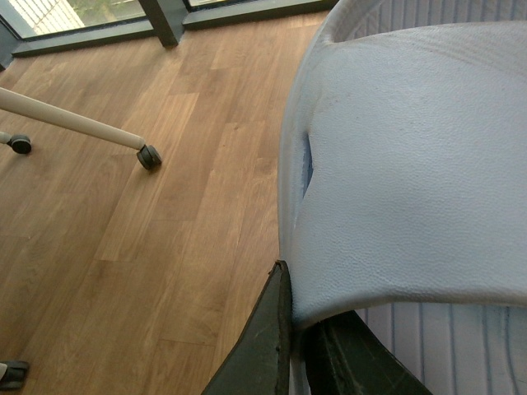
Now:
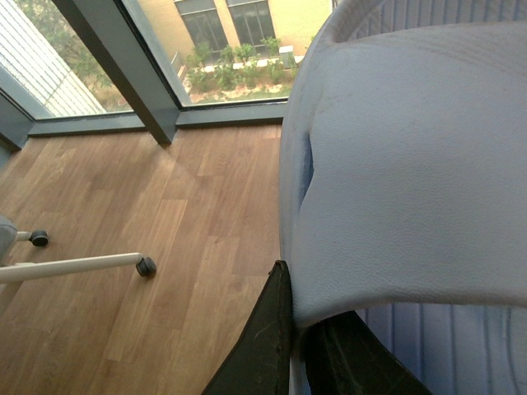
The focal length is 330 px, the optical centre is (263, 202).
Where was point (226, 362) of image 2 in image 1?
on the gripper
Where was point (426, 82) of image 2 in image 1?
moved
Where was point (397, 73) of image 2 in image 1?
moved
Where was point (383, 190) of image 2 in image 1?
moved
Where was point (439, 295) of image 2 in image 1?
on the gripper
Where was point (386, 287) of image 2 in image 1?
on the gripper
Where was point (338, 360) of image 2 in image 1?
on the gripper
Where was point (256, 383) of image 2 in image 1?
on the gripper
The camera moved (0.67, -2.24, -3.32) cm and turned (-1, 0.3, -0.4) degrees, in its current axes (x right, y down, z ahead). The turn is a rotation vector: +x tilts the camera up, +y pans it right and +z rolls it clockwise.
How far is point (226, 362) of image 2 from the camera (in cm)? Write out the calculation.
In image 1: it moves with the camera, so can't triangulate
Estimated depth ≈ 6.3 cm
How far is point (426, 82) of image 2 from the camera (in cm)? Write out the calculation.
In image 1: it moved, so can't triangulate
Estimated depth ≈ 8.5 cm
